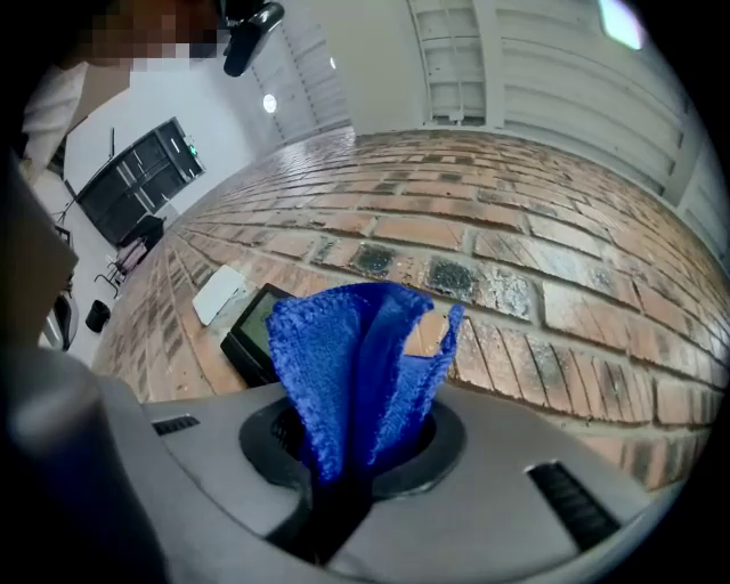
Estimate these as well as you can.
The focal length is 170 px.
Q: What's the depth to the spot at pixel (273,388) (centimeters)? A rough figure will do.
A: I'd estimate 7 cm.
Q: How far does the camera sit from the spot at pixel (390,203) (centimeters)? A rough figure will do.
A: Roughly 25 cm.
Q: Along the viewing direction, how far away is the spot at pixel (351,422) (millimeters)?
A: The camera is 65 mm from the spot at pixel (351,422).
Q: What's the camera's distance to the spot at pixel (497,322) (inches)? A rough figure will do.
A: It's about 4 in away.
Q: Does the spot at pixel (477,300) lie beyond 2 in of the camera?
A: Yes
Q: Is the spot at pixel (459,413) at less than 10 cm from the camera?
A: Yes
